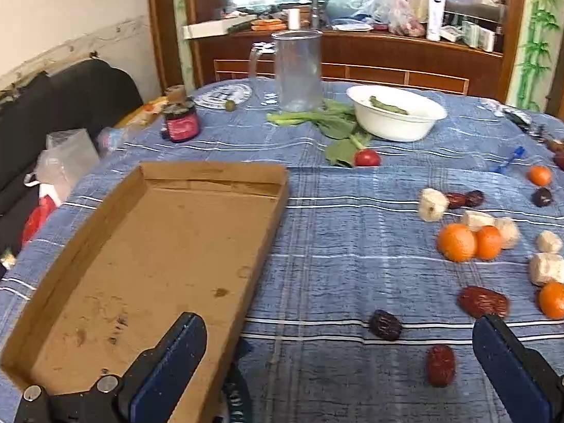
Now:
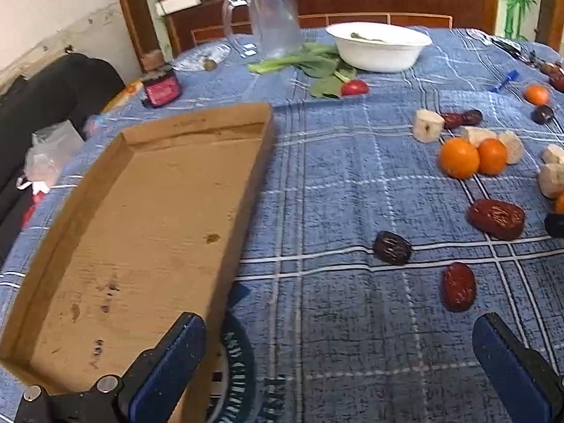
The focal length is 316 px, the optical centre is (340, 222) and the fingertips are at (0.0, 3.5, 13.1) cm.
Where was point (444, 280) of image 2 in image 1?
[428, 357]
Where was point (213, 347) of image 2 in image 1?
[216, 393]
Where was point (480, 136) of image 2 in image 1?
[479, 221]
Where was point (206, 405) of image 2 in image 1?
out of view
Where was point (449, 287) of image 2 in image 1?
[432, 364]
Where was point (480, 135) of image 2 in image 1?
[479, 220]
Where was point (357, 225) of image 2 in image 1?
[355, 299]
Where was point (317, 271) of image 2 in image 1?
[316, 339]
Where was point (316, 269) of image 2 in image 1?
[316, 336]
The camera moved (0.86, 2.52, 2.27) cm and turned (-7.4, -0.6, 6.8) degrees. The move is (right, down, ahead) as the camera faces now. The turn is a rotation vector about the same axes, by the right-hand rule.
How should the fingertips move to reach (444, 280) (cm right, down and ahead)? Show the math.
Match in image 1: (428, 357)
Lens distortion: too large to triangulate
Depth by eye ≈ 18.6 cm
Right of the camera ≈ 6.5 cm
Down from the camera ≈ 3.6 cm
From the fingertips = (right, down, depth) - fingertips = (6.5, 3.6, 18.6) - (0.0, 3.5, 13.1) = (6.5, 0.1, 5.5) cm
Would the fingertips close on that exact spot? no
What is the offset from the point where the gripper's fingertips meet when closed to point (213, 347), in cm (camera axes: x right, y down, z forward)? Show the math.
Match in image 1: (216, 393)
Lens distortion: too large to triangulate
Depth by eye ≈ 16.3 cm
Right of the camera ≈ -7.4 cm
Down from the camera ≈ 7.3 cm
From the fingertips = (right, down, depth) - fingertips = (-7.4, 7.3, 16.3) - (0.0, 3.5, 13.1) = (-7.4, 3.8, 3.2) cm
Would the fingertips close on that exact spot? no
